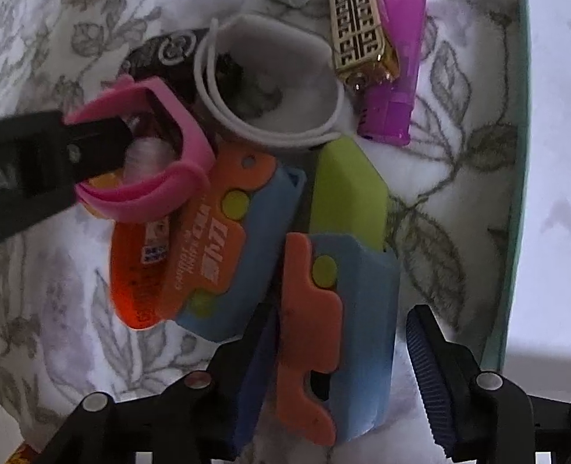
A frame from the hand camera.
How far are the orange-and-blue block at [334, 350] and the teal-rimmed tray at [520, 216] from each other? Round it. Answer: 7 centimetres
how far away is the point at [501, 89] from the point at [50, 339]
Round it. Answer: 26 centimetres
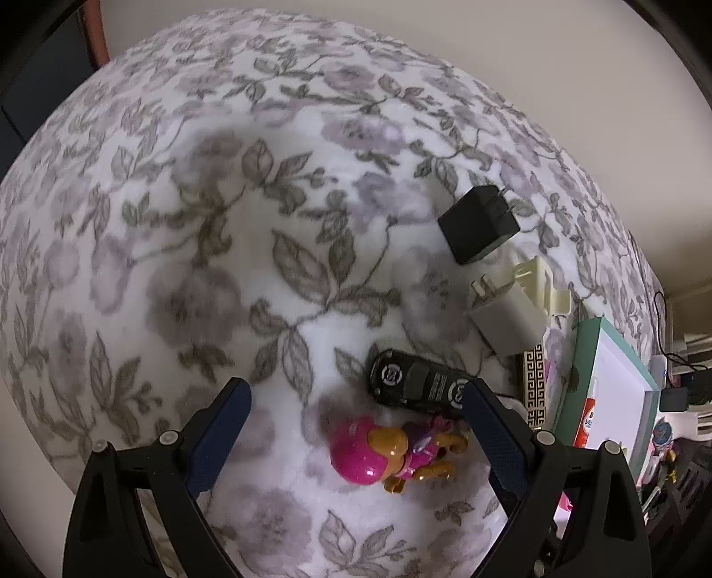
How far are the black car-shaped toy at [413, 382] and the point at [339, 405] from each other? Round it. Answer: 5 centimetres
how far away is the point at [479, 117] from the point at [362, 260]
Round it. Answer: 26 centimetres
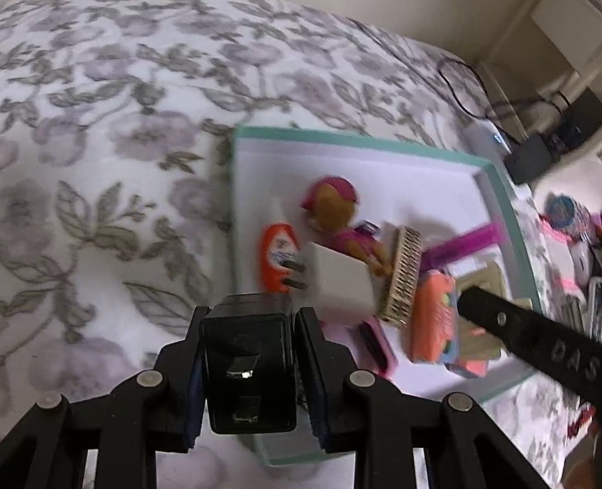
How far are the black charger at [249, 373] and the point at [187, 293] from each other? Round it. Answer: 13 centimetres
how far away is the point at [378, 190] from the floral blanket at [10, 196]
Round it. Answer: 31 centimetres
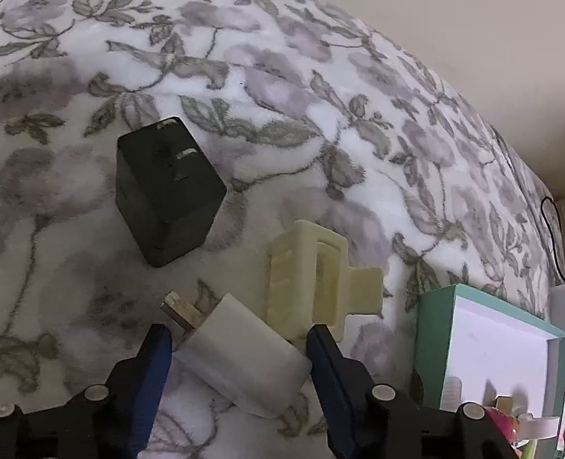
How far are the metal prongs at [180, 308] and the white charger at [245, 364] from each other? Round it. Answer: 3 centimetres
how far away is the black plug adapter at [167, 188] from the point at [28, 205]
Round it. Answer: 8 centimetres
